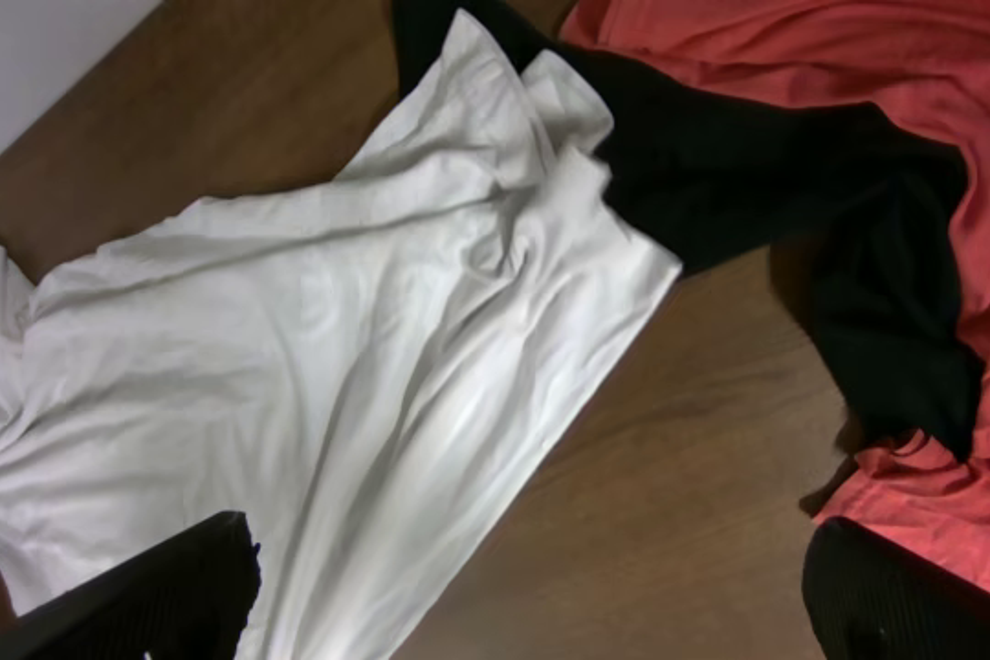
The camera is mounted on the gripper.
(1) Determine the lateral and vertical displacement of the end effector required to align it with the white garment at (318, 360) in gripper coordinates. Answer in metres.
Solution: 0.152 left, then 0.123 down
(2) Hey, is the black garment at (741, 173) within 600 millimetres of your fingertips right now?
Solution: Yes
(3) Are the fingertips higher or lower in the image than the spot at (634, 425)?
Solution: Lower
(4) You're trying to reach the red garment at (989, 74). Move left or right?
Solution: right
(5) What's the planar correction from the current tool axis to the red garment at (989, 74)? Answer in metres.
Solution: 0.212 right, then 0.065 up
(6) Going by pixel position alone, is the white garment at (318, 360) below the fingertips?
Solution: No
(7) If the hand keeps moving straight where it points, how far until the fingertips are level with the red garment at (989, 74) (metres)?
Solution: 0.228
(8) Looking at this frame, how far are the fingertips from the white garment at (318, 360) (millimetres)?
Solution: 357
